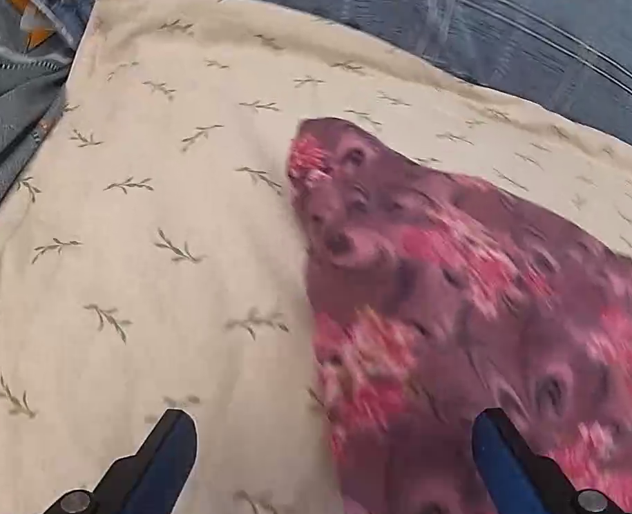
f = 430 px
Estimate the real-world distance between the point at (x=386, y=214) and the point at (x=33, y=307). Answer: ~150 mm
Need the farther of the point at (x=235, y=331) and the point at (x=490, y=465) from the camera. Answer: the point at (x=235, y=331)
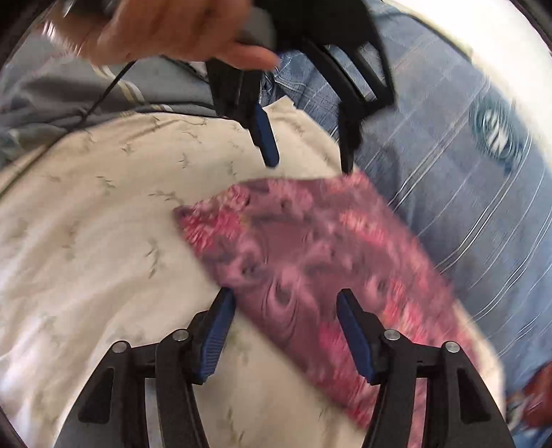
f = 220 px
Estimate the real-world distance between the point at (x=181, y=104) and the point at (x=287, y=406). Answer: ~280 mm
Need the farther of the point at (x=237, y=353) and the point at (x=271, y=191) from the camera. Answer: the point at (x=271, y=191)
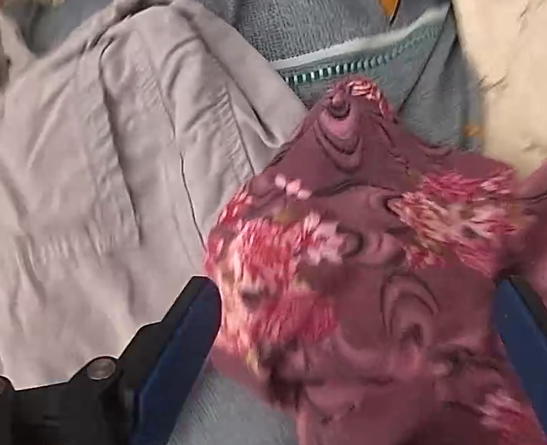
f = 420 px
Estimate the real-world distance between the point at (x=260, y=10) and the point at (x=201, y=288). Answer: ~154 mm
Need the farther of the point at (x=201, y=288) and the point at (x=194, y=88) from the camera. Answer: the point at (x=194, y=88)
